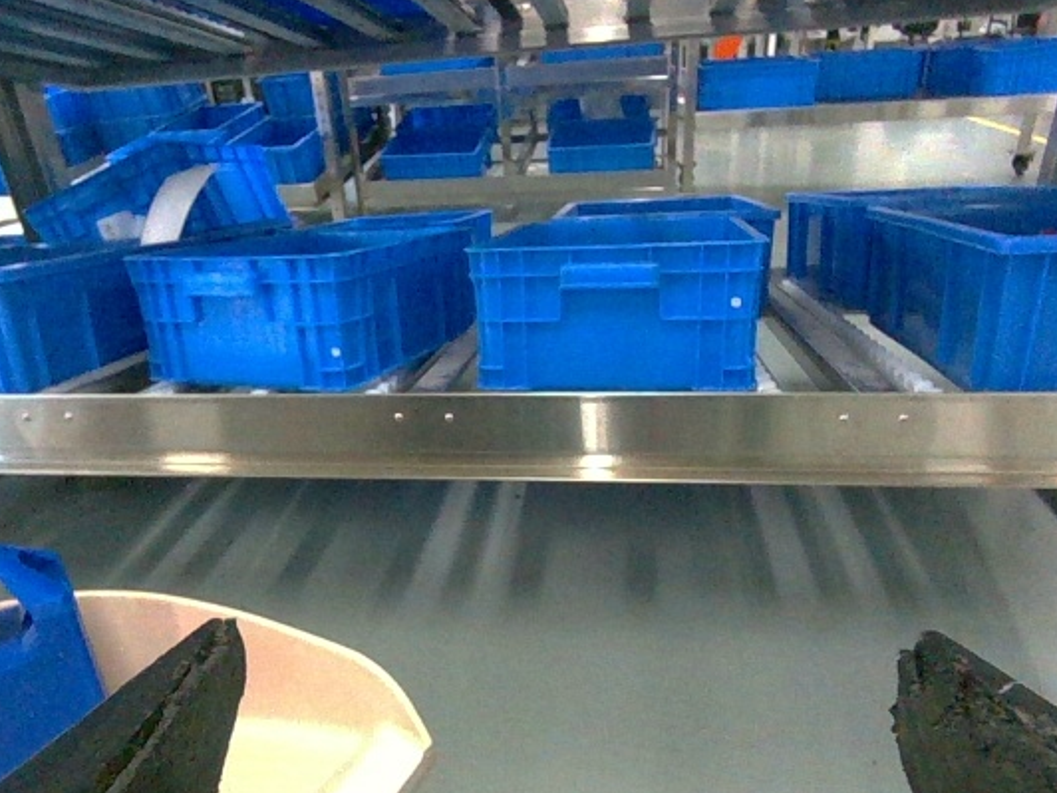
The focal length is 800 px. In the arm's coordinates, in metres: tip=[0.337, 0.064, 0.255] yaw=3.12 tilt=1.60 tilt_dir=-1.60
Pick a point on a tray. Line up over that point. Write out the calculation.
Tray: pixel (301, 758)
Where the gripper would land: below the image
Gap right in the image ≈ -0.086 m
Gap up in the image ≈ 0.111 m
Image right, in the arm's axes = (cos(yaw), sin(yaw)) = (cos(3.12), sin(3.12)) = (-1.000, 0.022)
Image up, in the arm's axes = (-sin(yaw), cos(yaw)) = (-0.022, -1.000)
Move = gap right * image right + gap up * image up = -0.086 * (-1.000, 0.022) + 0.111 * (-0.022, -1.000) = (0.084, -0.113) m
New position = tip + move = (0.337, 0.064) + (0.084, -0.113) = (0.421, -0.049) m
Length of the move = sqrt(0.084^2 + (-0.113)^2) = 0.141 m
Lined up to begin with (within 0.02 m)? 0.141 >= 0.02, so no
